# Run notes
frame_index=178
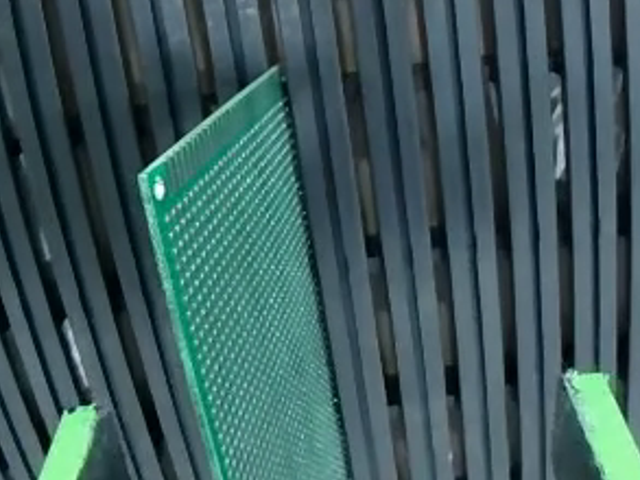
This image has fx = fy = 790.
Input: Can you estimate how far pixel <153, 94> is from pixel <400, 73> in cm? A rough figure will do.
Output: 5cm
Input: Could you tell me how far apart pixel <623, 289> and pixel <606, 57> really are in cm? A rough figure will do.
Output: 6cm
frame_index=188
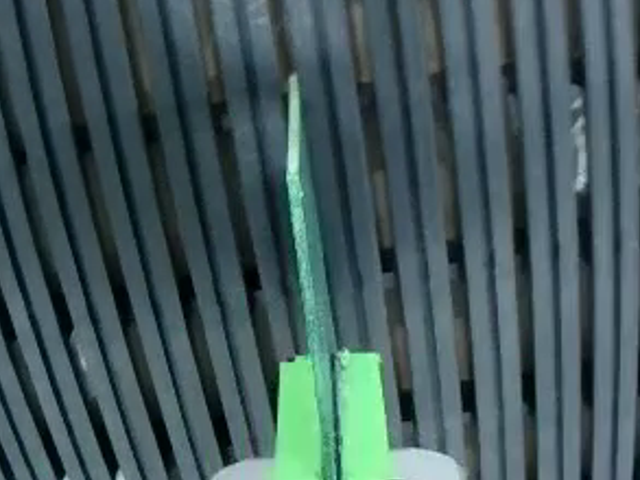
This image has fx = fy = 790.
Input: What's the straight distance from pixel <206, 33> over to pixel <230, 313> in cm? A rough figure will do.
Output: 6cm
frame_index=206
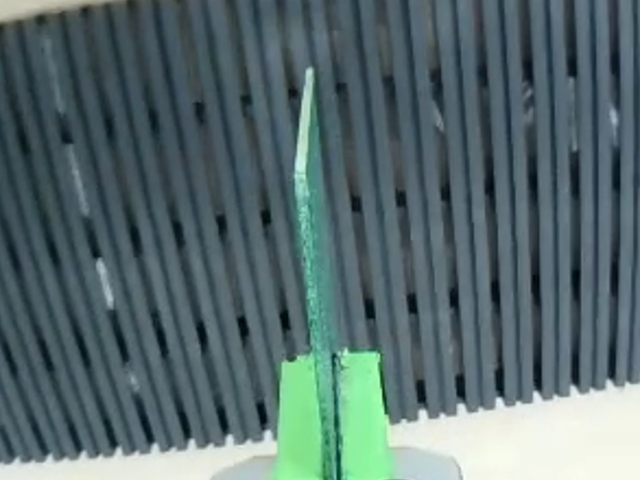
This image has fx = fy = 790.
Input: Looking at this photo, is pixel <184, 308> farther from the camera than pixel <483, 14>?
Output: yes
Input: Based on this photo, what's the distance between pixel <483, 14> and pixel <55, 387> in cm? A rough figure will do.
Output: 22cm
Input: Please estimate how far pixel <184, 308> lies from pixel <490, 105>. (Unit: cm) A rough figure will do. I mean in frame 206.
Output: 13cm
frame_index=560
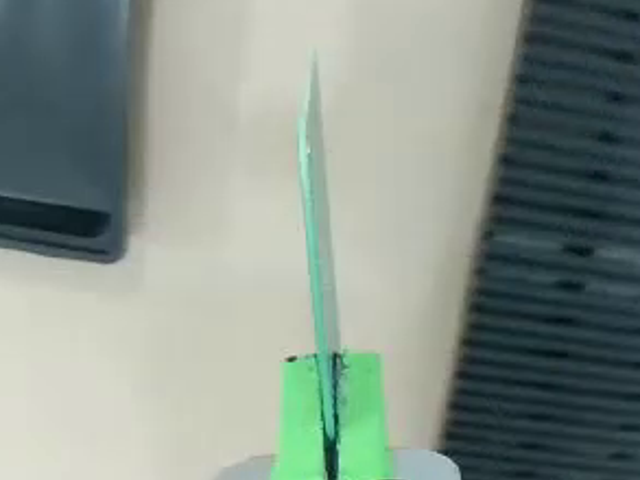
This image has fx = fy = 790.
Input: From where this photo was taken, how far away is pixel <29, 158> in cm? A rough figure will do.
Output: 33cm
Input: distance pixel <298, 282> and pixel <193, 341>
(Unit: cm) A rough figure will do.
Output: 6cm
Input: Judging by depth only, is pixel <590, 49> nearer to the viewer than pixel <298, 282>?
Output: yes
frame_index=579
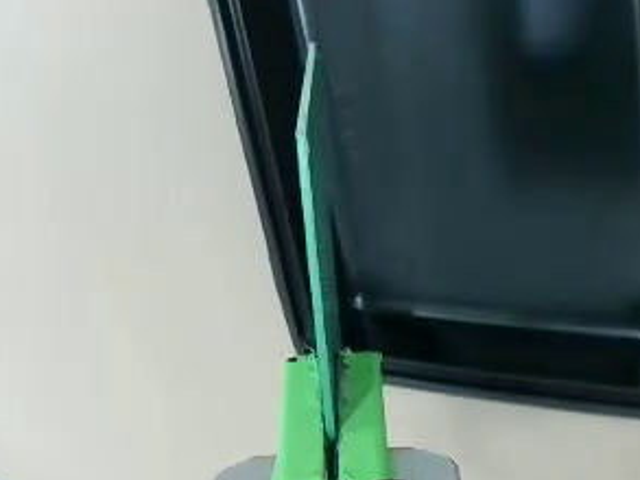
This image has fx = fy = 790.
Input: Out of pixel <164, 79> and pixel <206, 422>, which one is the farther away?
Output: pixel <206, 422>
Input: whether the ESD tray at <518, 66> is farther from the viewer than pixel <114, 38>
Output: no
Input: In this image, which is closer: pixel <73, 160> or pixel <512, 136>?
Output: pixel <512, 136>
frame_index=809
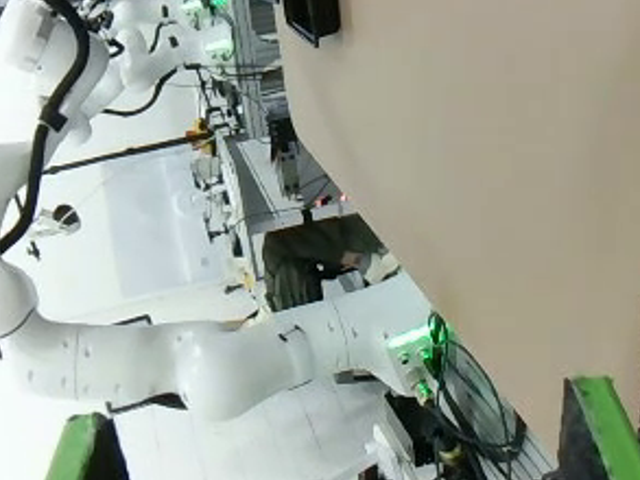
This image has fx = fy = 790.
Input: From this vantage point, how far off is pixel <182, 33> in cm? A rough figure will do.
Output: 291cm
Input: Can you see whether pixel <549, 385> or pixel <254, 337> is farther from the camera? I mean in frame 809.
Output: pixel <254, 337>
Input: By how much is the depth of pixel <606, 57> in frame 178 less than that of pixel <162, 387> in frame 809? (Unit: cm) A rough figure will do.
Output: 92cm
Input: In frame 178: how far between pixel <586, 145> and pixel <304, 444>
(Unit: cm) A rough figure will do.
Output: 10cm
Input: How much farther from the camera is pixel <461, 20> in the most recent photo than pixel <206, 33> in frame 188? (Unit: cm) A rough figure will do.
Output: 34cm
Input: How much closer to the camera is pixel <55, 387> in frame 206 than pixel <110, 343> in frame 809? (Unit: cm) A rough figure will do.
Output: 77cm
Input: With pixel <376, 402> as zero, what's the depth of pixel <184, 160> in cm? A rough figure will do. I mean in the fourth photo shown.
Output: 20cm
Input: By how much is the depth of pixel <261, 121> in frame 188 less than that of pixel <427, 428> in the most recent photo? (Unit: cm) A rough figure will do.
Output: 108cm
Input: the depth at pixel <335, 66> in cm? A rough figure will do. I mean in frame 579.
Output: 26cm
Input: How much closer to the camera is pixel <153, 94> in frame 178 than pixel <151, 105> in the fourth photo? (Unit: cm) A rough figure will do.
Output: 15cm
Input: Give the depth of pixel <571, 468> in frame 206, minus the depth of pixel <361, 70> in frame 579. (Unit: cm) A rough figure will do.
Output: 10cm
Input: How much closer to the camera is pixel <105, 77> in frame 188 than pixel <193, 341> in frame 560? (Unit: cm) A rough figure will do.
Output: 19cm
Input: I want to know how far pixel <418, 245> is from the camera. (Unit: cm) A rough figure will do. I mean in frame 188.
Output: 18cm
